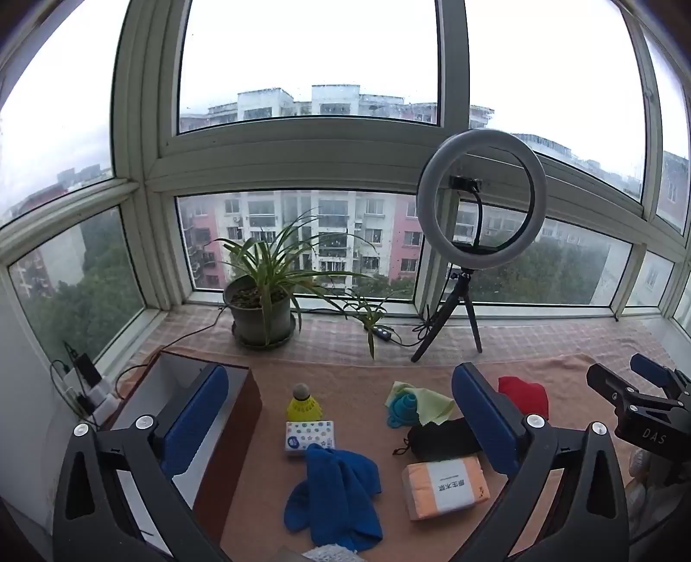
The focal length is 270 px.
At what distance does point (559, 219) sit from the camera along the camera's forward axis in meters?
0.52

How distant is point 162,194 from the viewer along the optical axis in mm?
526

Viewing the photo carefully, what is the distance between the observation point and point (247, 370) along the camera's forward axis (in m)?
0.37

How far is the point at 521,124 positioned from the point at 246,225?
72.2cm

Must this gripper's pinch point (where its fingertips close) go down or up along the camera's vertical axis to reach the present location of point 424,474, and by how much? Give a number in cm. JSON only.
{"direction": "down", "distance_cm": 21.4}

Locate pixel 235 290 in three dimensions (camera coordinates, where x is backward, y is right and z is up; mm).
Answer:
(-570, -239, -7)

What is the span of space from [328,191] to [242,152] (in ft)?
0.68

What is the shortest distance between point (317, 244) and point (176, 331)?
0.42 metres

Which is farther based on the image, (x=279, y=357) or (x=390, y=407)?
(x=279, y=357)

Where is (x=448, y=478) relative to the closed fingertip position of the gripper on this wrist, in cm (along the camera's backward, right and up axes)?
(-13.6, 14.4, -22.1)

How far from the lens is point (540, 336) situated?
0.58 m

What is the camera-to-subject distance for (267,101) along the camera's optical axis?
43.9 centimetres

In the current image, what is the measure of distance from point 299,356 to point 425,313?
0.33m

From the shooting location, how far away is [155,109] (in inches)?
15.62

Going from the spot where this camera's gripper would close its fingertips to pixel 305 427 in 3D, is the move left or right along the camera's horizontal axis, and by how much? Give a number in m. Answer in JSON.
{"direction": "left", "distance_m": 0.054}

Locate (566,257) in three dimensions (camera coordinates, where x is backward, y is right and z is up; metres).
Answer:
(-0.592, 0.693, 0.090)

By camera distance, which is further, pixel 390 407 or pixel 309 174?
pixel 309 174

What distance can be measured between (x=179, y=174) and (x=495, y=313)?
883 millimetres

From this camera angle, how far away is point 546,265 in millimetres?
612

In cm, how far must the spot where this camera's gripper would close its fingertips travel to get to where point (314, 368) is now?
40.4

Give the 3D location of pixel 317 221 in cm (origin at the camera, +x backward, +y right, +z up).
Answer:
(-59.6, -5.4, 15.1)

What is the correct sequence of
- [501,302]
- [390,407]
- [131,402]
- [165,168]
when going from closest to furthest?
[131,402]
[390,407]
[165,168]
[501,302]

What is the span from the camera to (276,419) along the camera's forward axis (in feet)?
1.31

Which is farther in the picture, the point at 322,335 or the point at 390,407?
the point at 322,335

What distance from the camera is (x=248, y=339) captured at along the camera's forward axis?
54.3cm

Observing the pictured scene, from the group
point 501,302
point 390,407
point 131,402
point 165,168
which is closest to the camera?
point 131,402

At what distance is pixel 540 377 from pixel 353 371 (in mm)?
435
